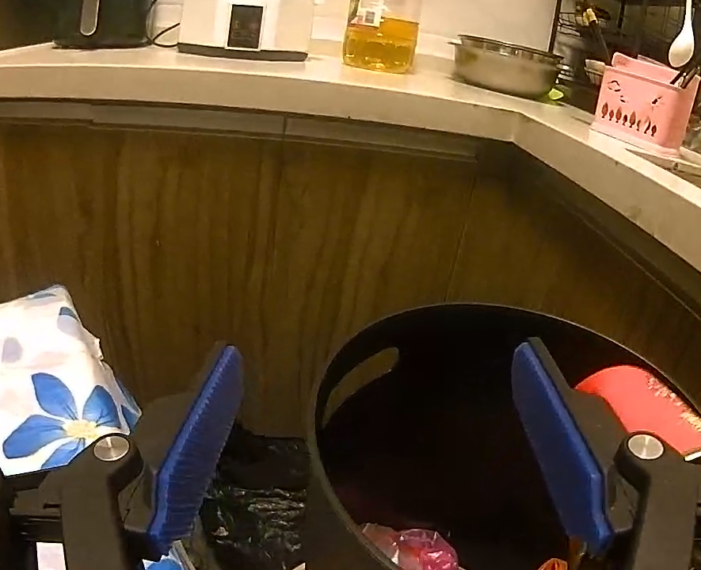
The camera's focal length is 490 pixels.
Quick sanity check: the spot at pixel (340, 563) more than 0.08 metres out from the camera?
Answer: Yes
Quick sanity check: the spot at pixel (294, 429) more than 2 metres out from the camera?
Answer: No
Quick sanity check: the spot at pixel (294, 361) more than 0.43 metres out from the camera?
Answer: Yes
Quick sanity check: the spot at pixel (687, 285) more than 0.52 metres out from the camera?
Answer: No
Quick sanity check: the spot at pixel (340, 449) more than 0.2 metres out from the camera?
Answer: Yes
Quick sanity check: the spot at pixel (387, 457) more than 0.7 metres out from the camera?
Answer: No
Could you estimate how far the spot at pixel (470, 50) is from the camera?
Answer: About 0.972 metres
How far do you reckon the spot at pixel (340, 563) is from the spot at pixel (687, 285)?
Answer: About 0.380 metres
